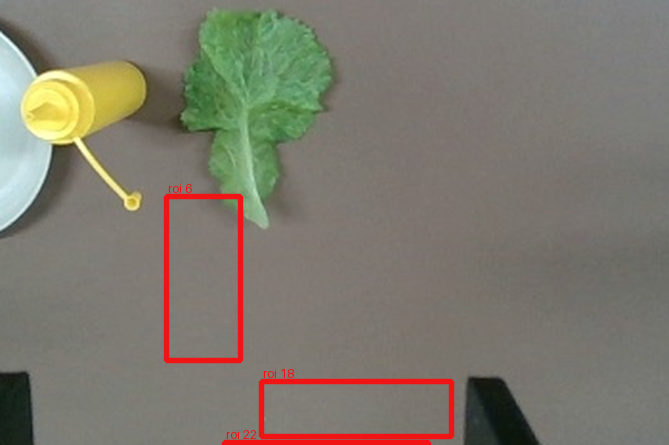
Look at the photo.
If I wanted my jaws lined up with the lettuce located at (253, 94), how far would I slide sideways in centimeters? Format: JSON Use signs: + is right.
{"right_cm": -2.6}
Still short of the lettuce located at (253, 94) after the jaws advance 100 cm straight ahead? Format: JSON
{"result": false}
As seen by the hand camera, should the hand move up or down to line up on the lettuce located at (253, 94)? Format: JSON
{"result": "up"}
